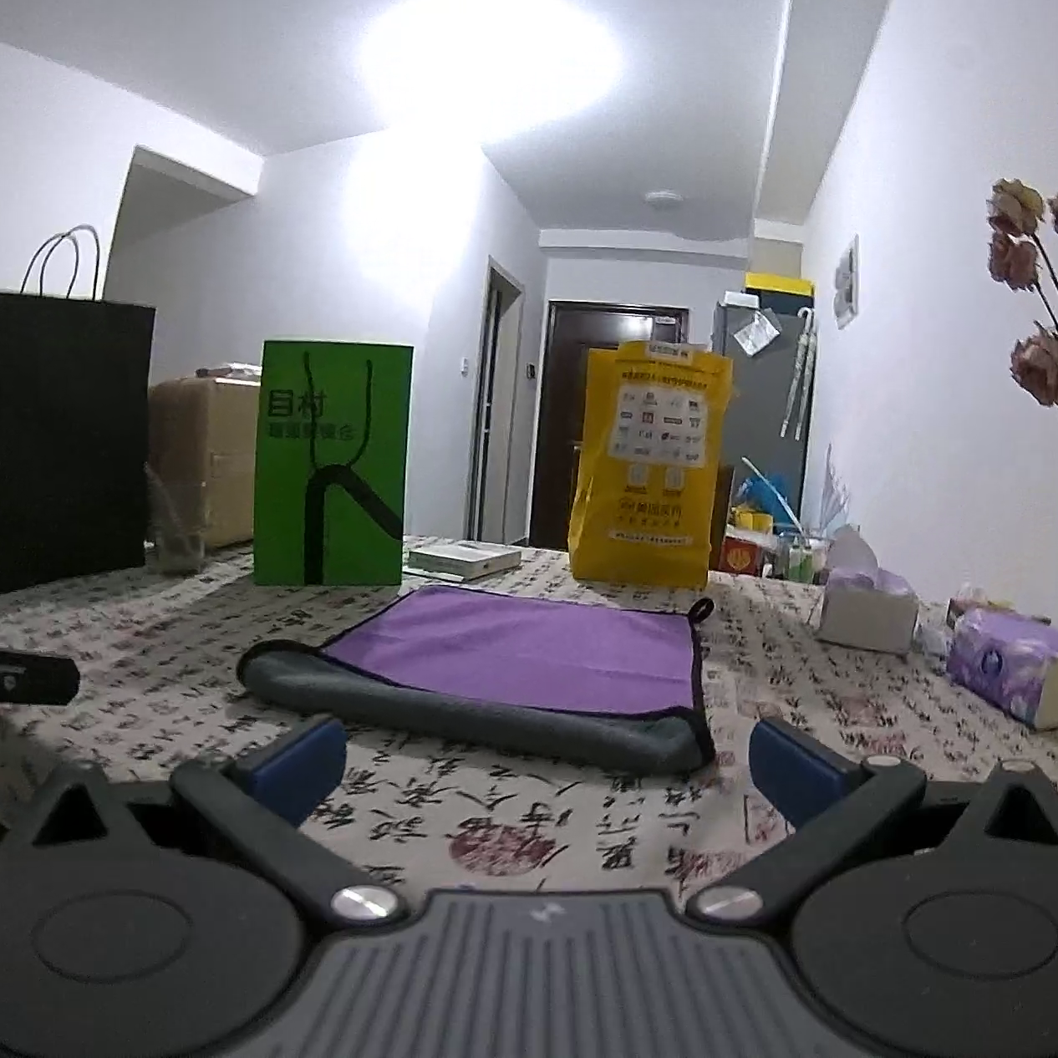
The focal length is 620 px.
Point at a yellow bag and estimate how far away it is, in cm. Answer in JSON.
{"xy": [657, 399], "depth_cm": 72.4}
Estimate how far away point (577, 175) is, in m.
3.48
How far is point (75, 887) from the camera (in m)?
0.05
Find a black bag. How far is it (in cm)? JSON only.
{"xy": [48, 377], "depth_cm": 48.4}
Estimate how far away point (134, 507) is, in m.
0.63
